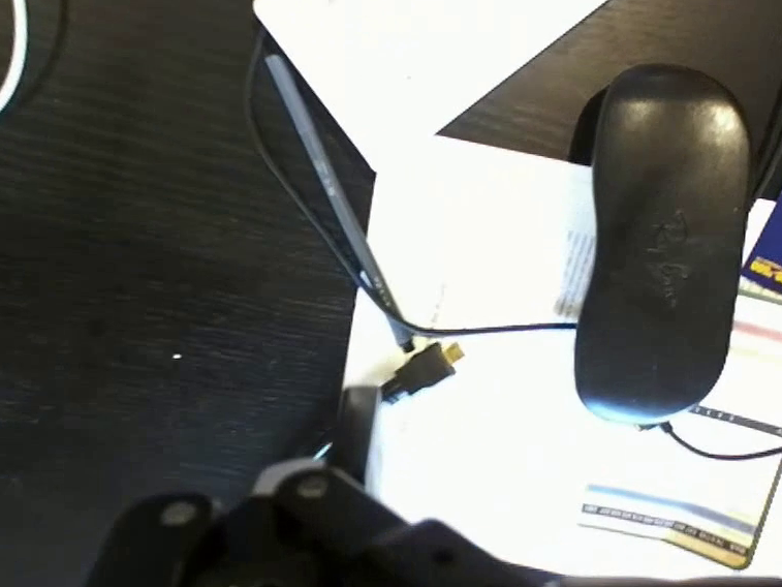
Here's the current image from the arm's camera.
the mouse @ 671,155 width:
6 centimeters
